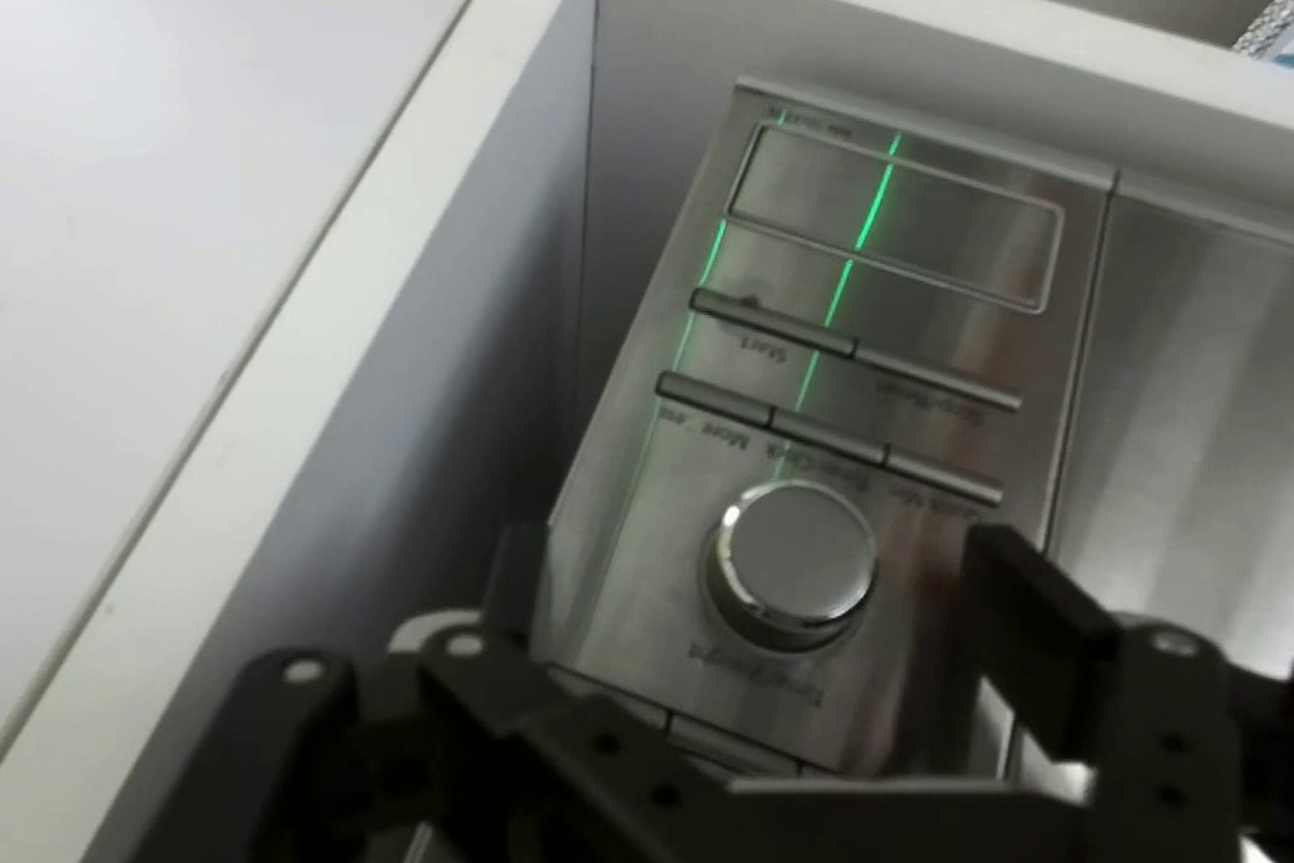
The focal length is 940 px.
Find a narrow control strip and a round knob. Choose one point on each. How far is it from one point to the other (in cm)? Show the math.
Narrow control strip: at (714, 304), depth ≈ 20.0 cm
Round knob: at (789, 548), depth ≈ 16.3 cm
Difference in the image plane ≈ 4.9 cm
Depth difference = 20.0 - 16.3 = 3.7 cm
Distance = √(difference in the image plane² + depth difference²) = √(4.9² + 3.7²) = 6.1 cm
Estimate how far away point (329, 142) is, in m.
0.201
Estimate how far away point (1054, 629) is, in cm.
13.3
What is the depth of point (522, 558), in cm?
14.4
